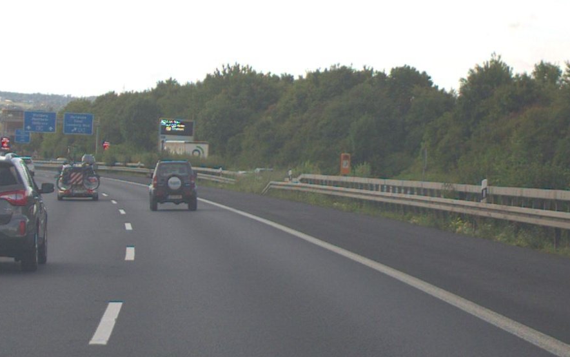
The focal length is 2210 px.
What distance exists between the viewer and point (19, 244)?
30119mm

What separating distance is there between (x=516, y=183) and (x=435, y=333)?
34730 mm

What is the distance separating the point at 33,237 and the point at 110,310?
712 cm

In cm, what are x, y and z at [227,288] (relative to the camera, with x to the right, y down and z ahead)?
(-72, 136, 2761)

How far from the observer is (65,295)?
25.9 meters

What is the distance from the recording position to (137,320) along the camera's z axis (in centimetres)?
2185

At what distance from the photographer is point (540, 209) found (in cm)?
4778

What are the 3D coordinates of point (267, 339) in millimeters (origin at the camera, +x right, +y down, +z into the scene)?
(-154, 1407, 19520)

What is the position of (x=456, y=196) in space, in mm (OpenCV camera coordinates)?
(4626, 483, 60197)

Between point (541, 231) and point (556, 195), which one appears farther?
point (556, 195)

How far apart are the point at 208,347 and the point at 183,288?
9.04m

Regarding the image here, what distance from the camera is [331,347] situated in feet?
61.4

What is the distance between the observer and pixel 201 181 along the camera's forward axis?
75.1m

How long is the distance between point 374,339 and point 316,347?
105 cm

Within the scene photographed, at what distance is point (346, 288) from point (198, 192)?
47.7 m

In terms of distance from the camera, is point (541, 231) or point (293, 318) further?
point (541, 231)

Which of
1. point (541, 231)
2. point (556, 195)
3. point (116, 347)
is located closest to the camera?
point (116, 347)

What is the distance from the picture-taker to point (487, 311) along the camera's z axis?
77.8 feet

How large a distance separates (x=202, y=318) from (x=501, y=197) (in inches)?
1238

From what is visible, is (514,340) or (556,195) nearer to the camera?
(514,340)

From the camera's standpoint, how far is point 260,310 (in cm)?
2356

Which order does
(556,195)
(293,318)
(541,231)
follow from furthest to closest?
(556,195) > (541,231) > (293,318)

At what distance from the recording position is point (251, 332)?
2042cm
